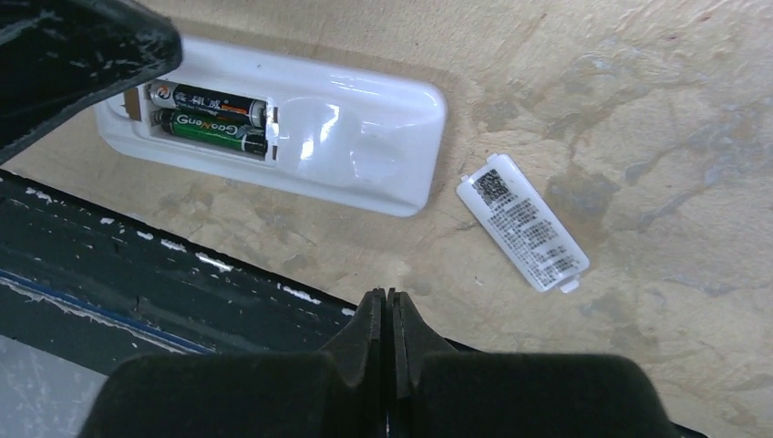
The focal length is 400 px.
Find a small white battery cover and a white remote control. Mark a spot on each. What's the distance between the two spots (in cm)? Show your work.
Small white battery cover: at (523, 222), depth ≈ 15.2 cm
White remote control: at (355, 147), depth ≈ 13.3 cm
Gap in the image plane ≈ 6.7 cm
Depth gap = 15.2 − 13.3 = 1.9 cm
Distance = √(gap in the image plane² + depth gap²) = √(6.7² + 1.9²) = 7.0 cm
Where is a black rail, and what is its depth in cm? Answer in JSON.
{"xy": [138, 265], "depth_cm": 20.0}
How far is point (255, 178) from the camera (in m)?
0.150
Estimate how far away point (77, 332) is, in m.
0.223
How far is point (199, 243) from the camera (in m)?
0.191
